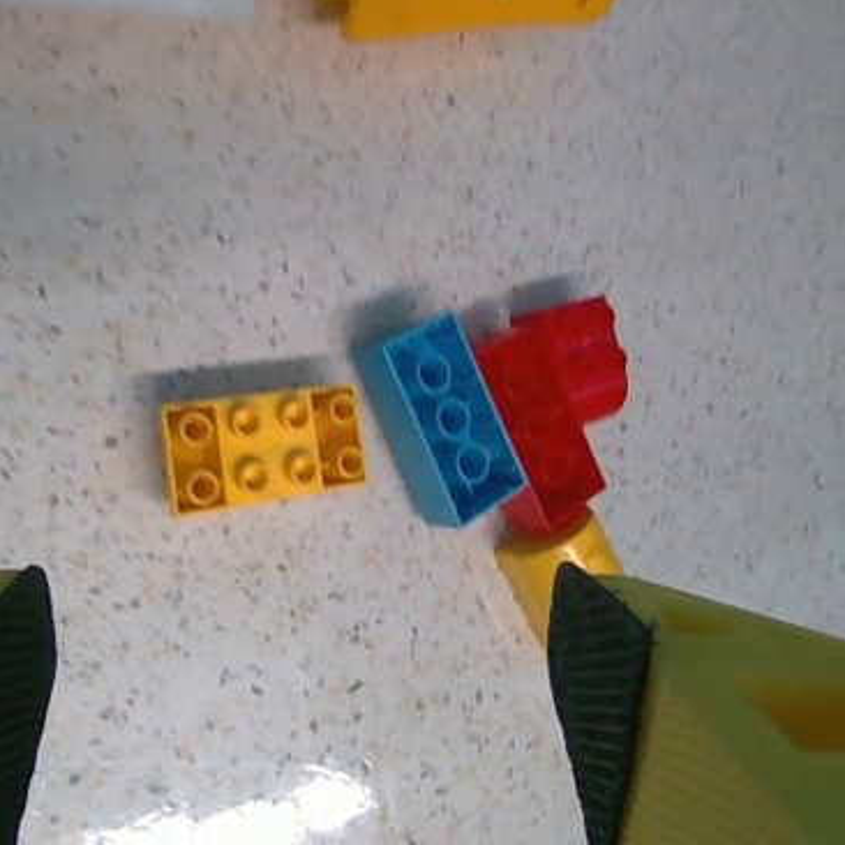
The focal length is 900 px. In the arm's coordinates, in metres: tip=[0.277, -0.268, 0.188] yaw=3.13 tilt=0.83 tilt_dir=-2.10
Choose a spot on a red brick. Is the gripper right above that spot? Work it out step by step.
Red brick: at (557, 407)
Where the gripper would land: (2, 544)
Offset right in the image ≈ 0.179 m
Offset up in the image ≈ 0.043 m
Image right, in the arm's axes = (cos(yaw), sin(yaw)) = (cos(3.13), sin(3.13)) = (-1.000, 0.012)
Image up, in the arm's axes = (-sin(yaw), cos(yaw)) = (-0.012, -1.000)
Move = offset right × image right + offset up × image up = 0.179 × (-1.000, 0.012) + 0.043 × (-0.012, -1.000) = (-0.180, -0.041) m
Target = tip + move = (0.277, -0.268) + (-0.180, -0.041) = (0.097, -0.309) m
Distance to move = √((-0.180)² + (-0.041)²) = 0.185 m
Lined up (within 0.02 m)? 0.185 ≥ 0.02, so no
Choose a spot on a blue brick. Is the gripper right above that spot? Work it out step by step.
Blue brick: at (453, 421)
Where the gripper would land: (2, 544)
Offset right in the image ≈ 0.138 m
Offset up in the image ≈ 0.038 m
Image right, in the arm's axes = (cos(yaw), sin(yaw)) = (cos(3.13), sin(3.13)) = (-1.000, 0.012)
Image up, in the arm's axes = (-sin(yaw), cos(yaw)) = (-0.012, -1.000)
Move = offset right × image right + offset up × image up = 0.138 × (-1.000, 0.012) + 0.038 × (-0.012, -1.000) = (-0.138, -0.036) m
Target = tip + move = (0.277, -0.268) + (-0.138, -0.036) = (0.139, -0.304) m
Distance to move = √((-0.138)² + (-0.036)²) = 0.143 m
Lined up (within 0.02 m)? 0.143 ≥ 0.02, so no
